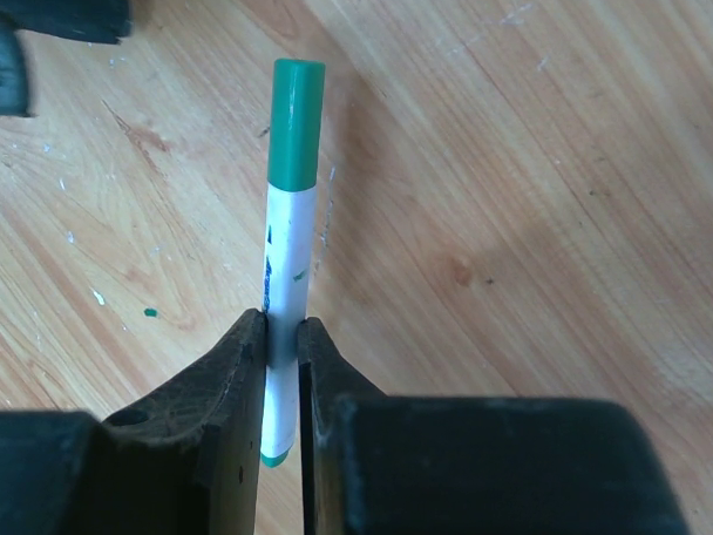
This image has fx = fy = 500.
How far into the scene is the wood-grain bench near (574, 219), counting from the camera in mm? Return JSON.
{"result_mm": 139}

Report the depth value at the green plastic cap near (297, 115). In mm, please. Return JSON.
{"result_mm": 116}

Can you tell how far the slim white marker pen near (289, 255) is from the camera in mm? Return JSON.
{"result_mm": 129}

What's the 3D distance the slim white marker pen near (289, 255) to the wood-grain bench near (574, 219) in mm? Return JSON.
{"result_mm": 75}

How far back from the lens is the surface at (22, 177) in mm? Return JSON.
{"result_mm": 183}

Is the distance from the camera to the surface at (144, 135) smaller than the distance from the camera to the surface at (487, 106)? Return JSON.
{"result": false}

